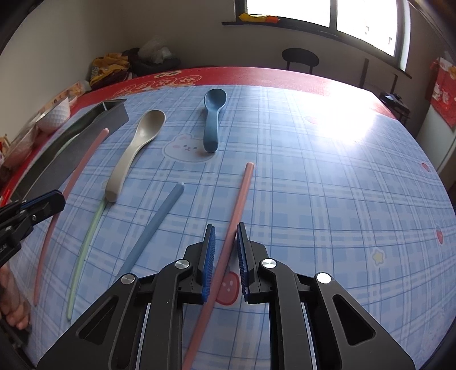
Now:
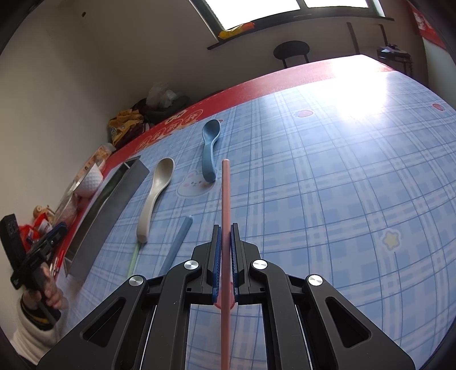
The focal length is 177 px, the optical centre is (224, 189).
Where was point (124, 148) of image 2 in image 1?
[101, 90]
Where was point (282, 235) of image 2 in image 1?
[291, 230]
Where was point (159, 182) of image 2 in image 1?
[143, 134]
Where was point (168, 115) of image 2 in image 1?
[156, 71]
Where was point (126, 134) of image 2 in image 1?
[106, 77]
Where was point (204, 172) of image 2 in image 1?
[206, 139]
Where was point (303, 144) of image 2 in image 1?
[312, 148]
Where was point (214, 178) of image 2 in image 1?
[214, 149]
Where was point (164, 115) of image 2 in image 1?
[152, 70]
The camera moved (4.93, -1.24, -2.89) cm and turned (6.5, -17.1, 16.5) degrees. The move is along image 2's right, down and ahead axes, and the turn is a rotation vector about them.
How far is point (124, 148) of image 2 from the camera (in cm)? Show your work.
In image 1: (101, 90)
Lens distortion: too large to triangulate
Estimated depth ≈ 70.6 cm
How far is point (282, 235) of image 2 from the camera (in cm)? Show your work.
In image 1: (291, 230)
Lens distortion: too large to triangulate
Estimated depth ≈ 13.1 cm
